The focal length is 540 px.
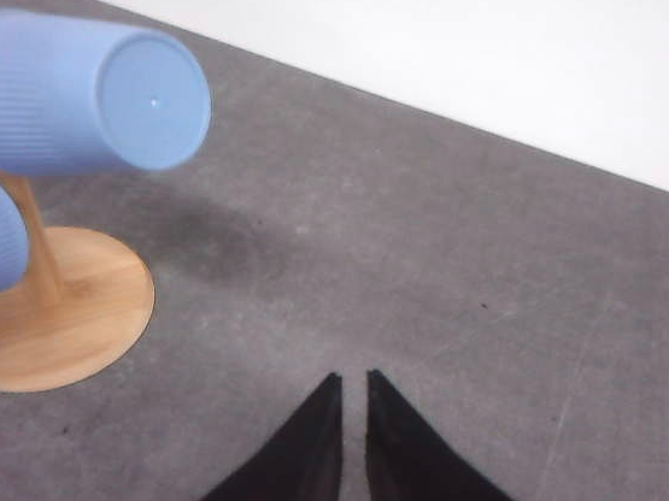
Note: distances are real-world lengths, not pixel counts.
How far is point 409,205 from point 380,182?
0.043 metres

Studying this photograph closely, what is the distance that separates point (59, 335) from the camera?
1.321ft

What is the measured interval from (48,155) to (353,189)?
36.8 cm

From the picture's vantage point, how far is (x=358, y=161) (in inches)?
24.21

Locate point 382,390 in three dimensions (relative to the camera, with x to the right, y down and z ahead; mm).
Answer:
(10, 30, 114)

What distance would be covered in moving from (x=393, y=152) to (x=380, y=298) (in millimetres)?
221

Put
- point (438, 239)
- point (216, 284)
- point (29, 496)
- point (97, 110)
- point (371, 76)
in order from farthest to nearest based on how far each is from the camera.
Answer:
point (371, 76) → point (438, 239) → point (216, 284) → point (29, 496) → point (97, 110)

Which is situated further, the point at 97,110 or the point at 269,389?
the point at 269,389

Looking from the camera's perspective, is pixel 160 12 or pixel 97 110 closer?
pixel 97 110

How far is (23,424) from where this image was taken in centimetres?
36.8

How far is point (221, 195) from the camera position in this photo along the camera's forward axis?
54.4 centimetres

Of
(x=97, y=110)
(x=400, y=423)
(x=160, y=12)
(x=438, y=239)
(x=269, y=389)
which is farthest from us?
(x=160, y=12)

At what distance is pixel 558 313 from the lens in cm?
50.4

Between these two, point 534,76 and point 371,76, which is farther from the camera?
point 371,76

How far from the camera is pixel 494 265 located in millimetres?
535

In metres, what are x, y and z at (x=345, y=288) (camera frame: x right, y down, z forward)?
(0.010, 0.034, 0.487)

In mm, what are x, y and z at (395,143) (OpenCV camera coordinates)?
(73, -127, 650)

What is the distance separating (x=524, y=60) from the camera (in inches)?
24.48

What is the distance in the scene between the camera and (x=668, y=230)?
615mm

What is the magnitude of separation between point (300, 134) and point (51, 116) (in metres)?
0.421

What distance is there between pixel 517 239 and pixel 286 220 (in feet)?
0.795

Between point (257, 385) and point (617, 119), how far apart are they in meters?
0.511

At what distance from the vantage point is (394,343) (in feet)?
1.489
